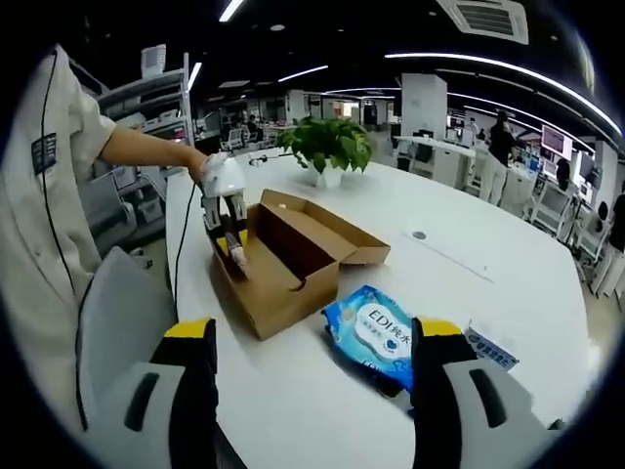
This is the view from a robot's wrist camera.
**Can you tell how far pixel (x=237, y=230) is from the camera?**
398 millimetres

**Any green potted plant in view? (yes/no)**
yes

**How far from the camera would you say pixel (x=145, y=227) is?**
1870 millimetres

